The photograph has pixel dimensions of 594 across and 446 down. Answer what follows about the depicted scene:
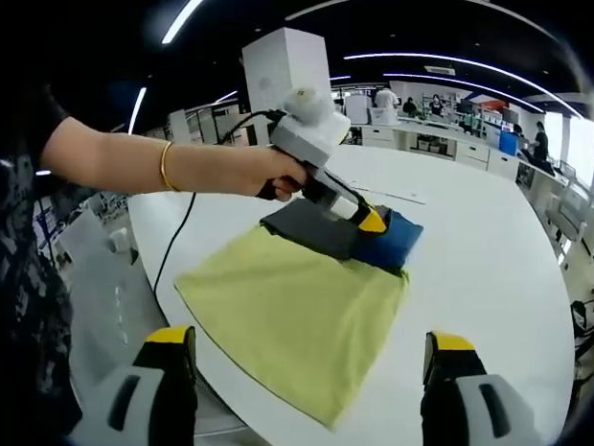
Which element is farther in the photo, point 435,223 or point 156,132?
point 156,132

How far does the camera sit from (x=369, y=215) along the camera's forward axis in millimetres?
237

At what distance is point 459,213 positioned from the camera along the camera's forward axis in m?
0.395

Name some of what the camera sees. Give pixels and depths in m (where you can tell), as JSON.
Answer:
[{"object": "large white table", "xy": [489, 241]}, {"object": "yellow-green template sheet", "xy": [297, 317], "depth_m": 0.249}, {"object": "garment", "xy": [350, 236], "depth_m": 0.377}]

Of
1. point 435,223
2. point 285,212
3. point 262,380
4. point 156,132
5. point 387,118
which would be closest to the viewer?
point 262,380

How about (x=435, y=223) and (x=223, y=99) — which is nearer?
(x=435, y=223)

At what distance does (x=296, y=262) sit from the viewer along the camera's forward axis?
13.45 inches

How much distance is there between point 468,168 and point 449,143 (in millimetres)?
3969

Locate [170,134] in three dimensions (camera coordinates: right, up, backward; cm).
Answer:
(-378.2, 268.3, -474.3)

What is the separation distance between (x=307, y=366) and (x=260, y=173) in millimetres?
220

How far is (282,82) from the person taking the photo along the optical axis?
2364 millimetres

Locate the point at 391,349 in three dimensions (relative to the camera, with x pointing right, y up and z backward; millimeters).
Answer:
(110, -148, -185)

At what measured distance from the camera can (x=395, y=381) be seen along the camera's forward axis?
5.90 inches

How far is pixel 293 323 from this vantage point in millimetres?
242

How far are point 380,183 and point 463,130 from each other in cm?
469.6

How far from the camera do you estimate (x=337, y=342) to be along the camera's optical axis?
207 mm

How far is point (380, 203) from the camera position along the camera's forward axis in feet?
1.571

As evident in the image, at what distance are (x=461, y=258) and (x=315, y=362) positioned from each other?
0.309m
